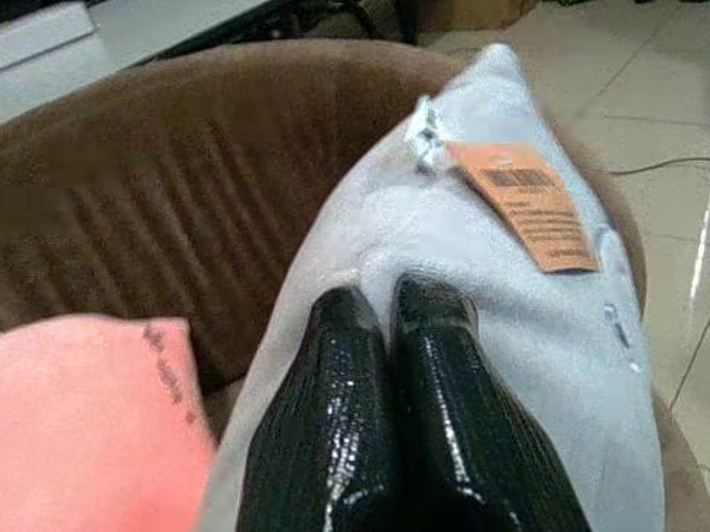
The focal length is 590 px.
Operator: What's the range from the camera to pixel <140, 130>?
1) 340 mm 2) 676 mm
Robot: 2
Operator: Find how much deeper pixel <206, 256> is than pixel <567, 393> in this image.
1) 575 mm 2) 366 mm 3) 233 mm
Robot: 1
Operator: camera to the orange tag located at <524, 201> distance pls
1) 564 mm 2) 87 mm 3) 303 mm 4) 163 mm
Robot: 4
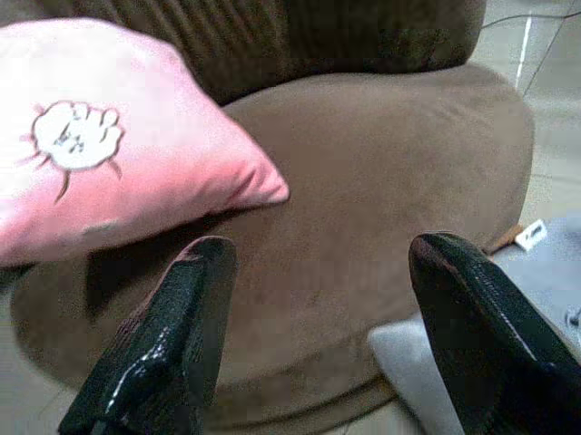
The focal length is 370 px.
Operator: What's the range from the camera to pixel <15, 285>?
1) 805 mm 2) 328 mm 3) 514 mm
Robot: 3
Operator: camera to pixel <459, 171> distance pls
1) 715 mm 2) 417 mm 3) 243 mm
Robot: 2
